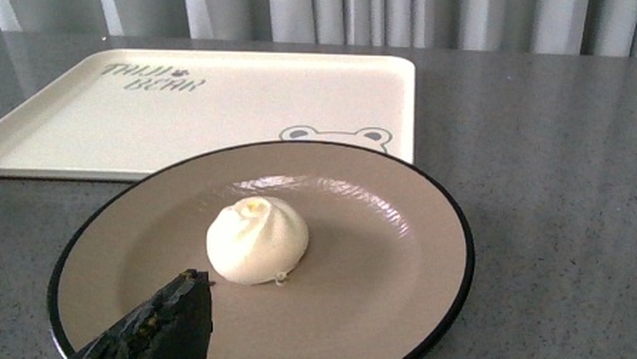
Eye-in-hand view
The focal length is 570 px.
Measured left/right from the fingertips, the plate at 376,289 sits 13 mm to the left.
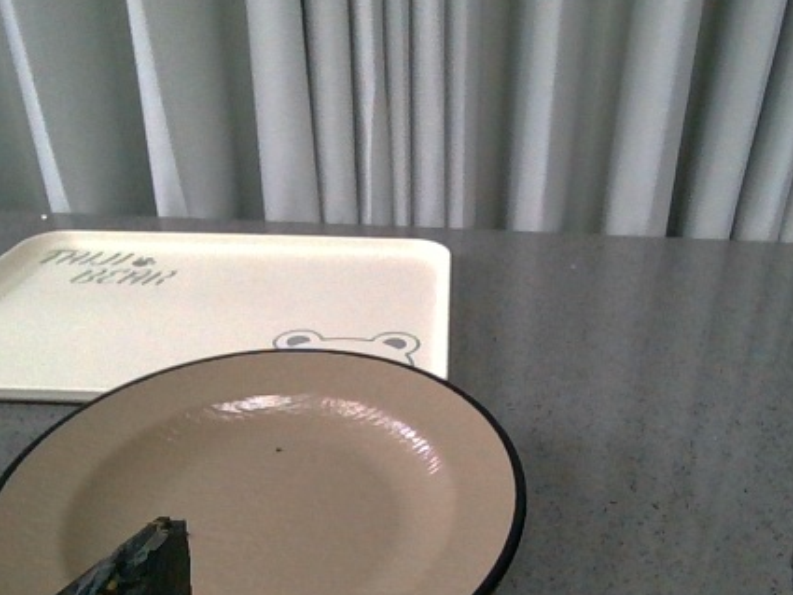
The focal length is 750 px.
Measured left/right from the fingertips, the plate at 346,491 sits 40 mm to the left.
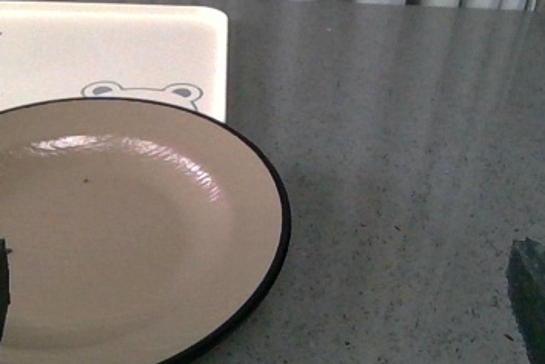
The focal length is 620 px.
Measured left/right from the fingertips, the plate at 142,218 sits 38 mm to the left.
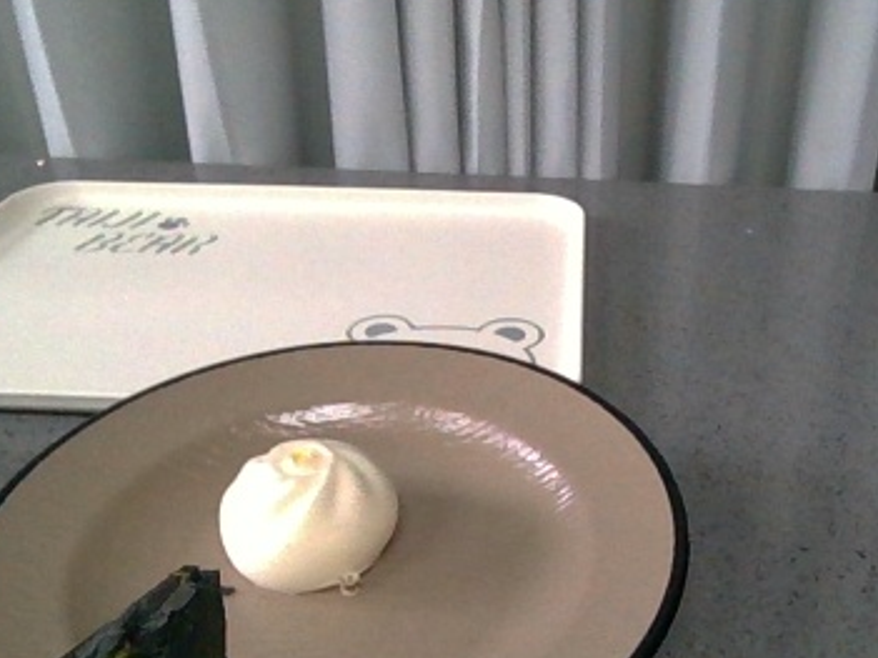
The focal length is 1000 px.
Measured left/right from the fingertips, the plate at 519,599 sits 12 mm to the left.
